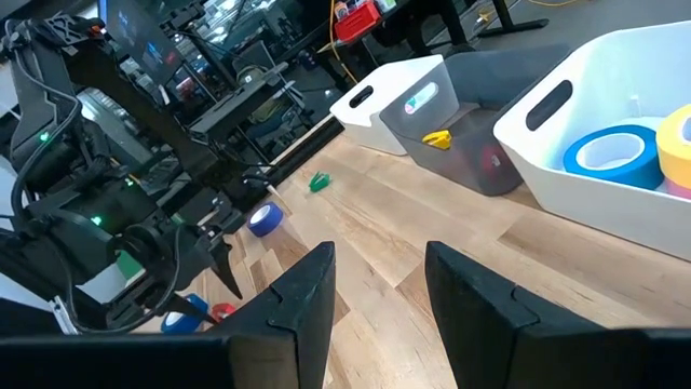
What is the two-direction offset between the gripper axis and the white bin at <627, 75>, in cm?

right by 21.6 centimeters, then up by 4.9 centimeters

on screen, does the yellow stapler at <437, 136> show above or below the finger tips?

above

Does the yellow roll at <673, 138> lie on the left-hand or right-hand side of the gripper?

right

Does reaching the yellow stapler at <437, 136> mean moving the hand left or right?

right

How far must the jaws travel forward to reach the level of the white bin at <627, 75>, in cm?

20.3 centimeters

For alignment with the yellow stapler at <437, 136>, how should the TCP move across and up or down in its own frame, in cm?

right by 10.2 centimeters, then down by 3.3 centimeters

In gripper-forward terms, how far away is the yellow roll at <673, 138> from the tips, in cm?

10.6 centimeters

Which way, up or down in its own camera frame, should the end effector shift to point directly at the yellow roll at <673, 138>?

up

